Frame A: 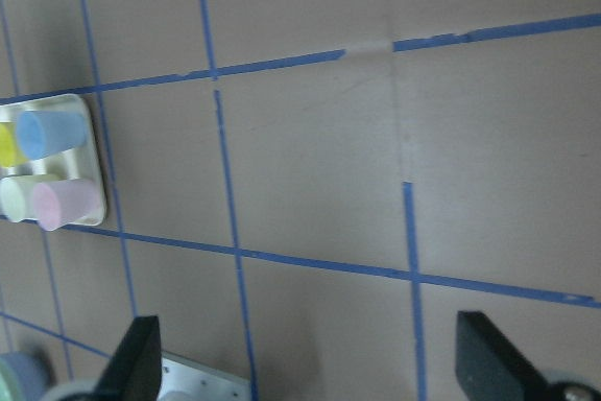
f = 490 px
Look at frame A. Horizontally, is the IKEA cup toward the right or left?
Left.
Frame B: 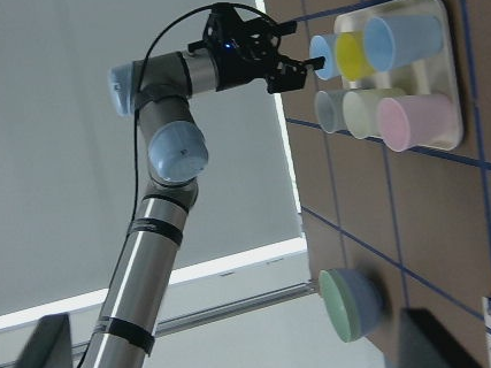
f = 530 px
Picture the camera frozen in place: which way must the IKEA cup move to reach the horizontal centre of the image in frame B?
Left.
